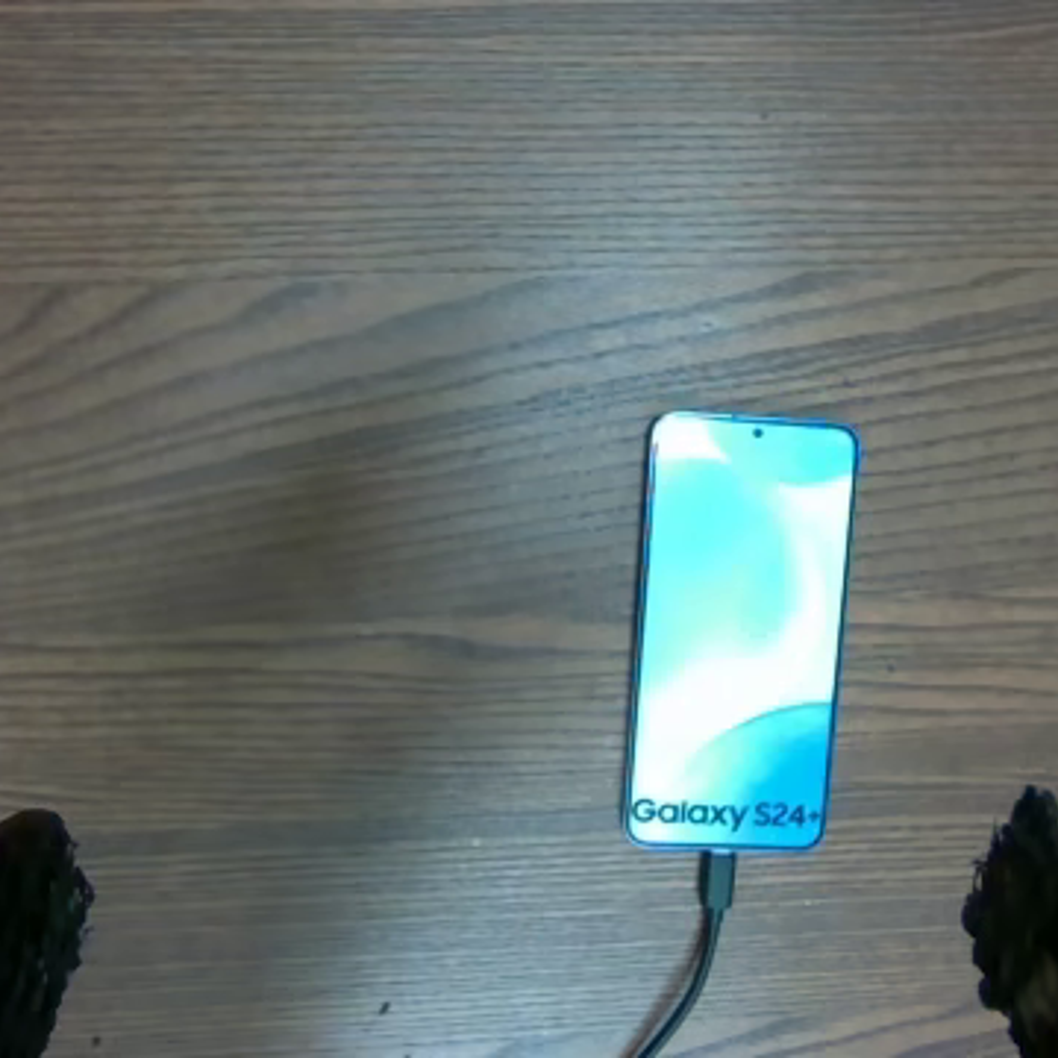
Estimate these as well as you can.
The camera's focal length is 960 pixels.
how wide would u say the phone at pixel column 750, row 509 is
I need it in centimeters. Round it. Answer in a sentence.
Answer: The phone at pixel column 750, row 509 is roughly 7 centimeters across.
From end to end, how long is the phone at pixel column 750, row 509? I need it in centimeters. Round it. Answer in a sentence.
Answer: Judging from the image, the phone at pixel column 750, row 509 is about 16 centimeters long.
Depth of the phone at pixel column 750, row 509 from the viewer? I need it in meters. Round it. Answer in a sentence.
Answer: The range from the camera to the phone at pixel column 750, row 509 is 0.34 meters.
